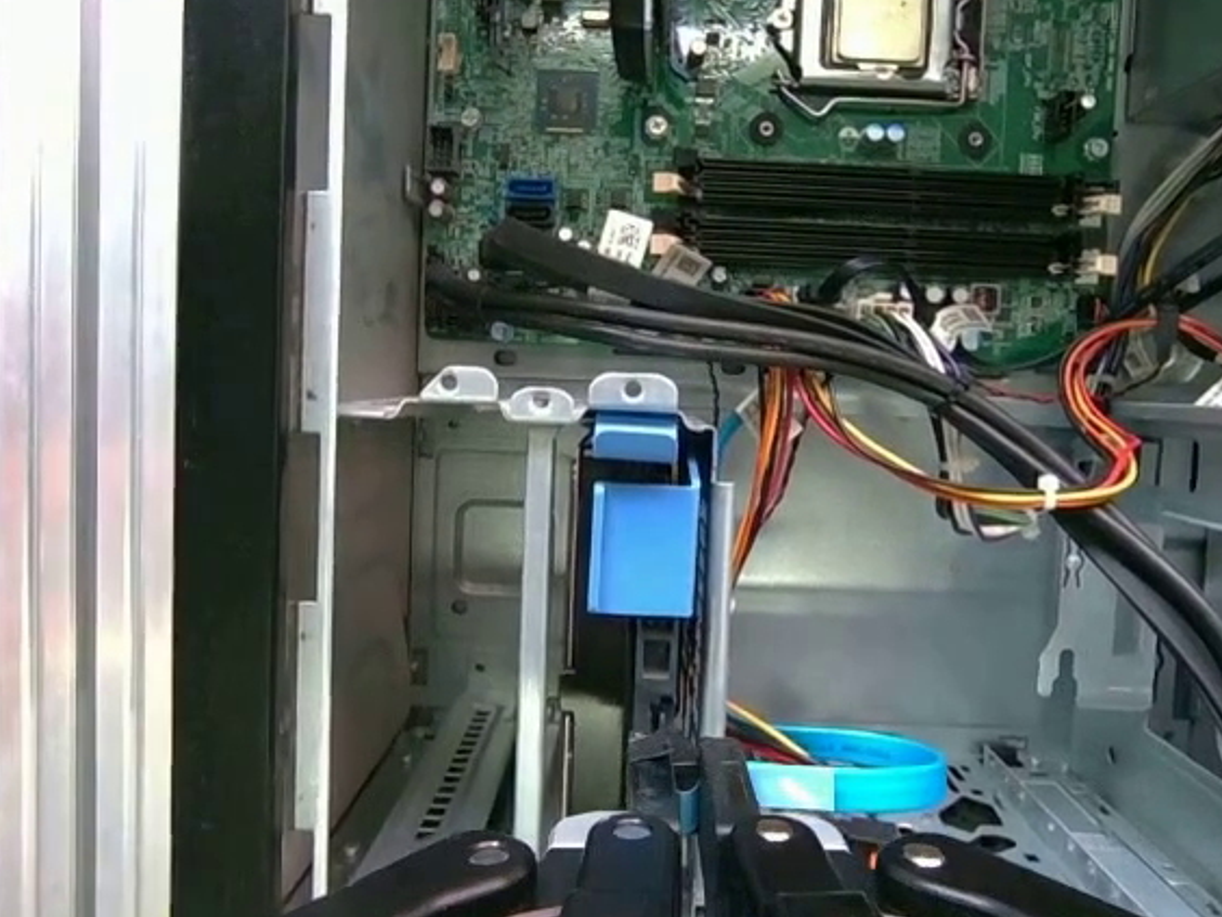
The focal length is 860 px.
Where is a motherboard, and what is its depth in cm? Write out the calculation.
Position in the image: (737, 94)
Edges: (433, 96), (1114, 134)
Size in pixels = √((1114 − 433)² + (134 − 96)²) = 682 px
True size ≈ 24.5 cm
Distance = focal length × true size / size in pixels = 860 × 24.5 / 682 = 30.9 cm
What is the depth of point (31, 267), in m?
0.322
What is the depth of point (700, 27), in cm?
30.3
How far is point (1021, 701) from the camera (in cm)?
33.1
